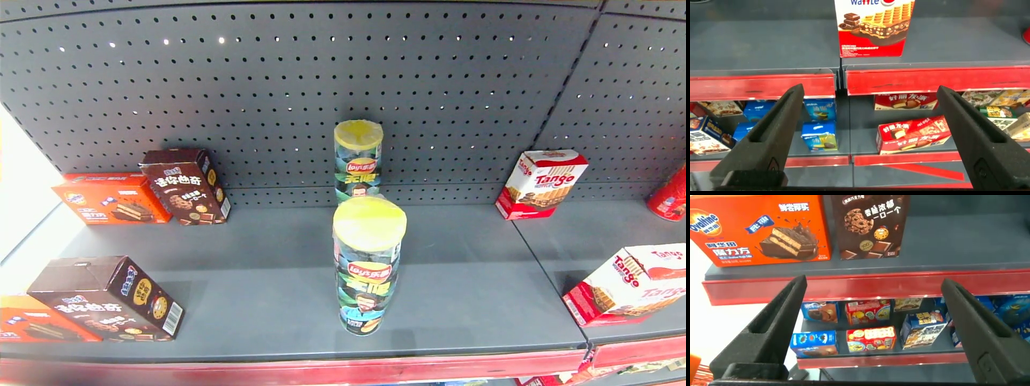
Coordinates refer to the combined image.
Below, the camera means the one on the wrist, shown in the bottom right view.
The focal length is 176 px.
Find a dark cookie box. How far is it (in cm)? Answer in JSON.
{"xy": [870, 224], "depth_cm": 17.6}
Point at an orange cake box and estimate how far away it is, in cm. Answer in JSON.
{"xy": [759, 229], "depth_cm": 18.0}
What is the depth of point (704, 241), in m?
0.19
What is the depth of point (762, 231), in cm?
18.1
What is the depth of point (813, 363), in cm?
47.4
